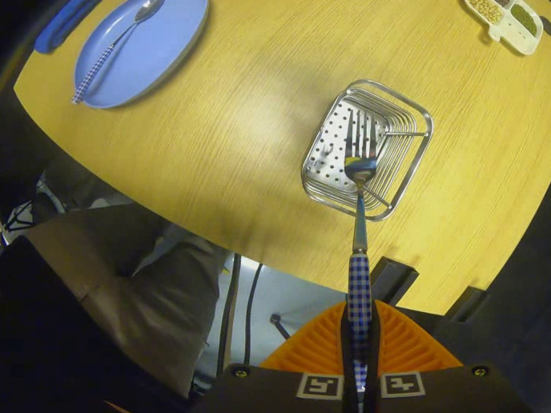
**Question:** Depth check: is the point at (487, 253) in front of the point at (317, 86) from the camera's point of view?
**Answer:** Nope.

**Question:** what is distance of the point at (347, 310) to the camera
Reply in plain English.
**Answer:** Looking through the camera, the point at (347, 310) is about 119 millimeters away.

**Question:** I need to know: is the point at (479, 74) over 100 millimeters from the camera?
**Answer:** Yep.

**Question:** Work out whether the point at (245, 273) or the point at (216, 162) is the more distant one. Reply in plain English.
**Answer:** Measured from the camera, the farther of the point at (245, 273) and the point at (216, 162) is the point at (245, 273).

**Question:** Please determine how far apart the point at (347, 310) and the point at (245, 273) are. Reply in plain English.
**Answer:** The 3D distance between the point at (347, 310) and the point at (245, 273) comes to 1055 millimeters.

